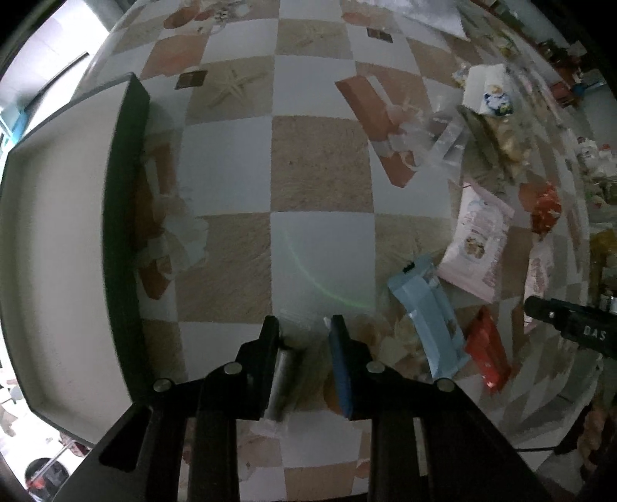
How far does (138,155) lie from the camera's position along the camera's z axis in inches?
4.39

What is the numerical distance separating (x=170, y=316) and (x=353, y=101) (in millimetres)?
160

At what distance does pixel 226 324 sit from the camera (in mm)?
115

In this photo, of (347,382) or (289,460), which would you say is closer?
(347,382)

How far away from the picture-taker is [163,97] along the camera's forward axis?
10.7cm

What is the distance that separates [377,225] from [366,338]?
0.060 meters

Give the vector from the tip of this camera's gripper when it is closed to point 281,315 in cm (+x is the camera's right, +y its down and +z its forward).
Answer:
(-1.1, -0.7, -1.3)

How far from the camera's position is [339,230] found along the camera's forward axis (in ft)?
0.384

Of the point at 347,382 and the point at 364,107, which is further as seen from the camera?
the point at 364,107

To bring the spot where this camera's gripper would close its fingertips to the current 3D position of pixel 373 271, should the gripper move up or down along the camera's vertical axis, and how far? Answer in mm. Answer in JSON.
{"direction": "up", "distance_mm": 29}

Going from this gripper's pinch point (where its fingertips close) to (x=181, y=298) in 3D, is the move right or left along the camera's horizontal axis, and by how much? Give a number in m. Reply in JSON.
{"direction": "left", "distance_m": 0.065}

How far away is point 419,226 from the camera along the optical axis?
0.120 metres

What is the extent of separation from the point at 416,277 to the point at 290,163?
3.43 inches

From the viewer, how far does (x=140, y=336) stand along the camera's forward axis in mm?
113

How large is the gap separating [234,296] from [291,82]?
0.409 ft

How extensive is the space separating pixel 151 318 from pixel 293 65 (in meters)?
0.173

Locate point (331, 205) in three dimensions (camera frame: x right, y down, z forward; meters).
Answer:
(0.014, -0.028, 0.116)

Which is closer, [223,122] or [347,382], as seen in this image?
[347,382]

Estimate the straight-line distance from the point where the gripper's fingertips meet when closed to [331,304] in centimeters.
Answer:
2.2

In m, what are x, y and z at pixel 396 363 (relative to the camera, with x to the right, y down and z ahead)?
(0.054, 0.060, 0.123)

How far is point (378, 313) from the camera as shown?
12.1 cm

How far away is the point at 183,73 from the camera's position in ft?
0.347

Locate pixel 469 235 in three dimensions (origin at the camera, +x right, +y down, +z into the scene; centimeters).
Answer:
(10.1, -1.5, 11.9)

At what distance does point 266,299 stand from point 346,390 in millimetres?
61

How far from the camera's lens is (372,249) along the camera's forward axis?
0.119 meters
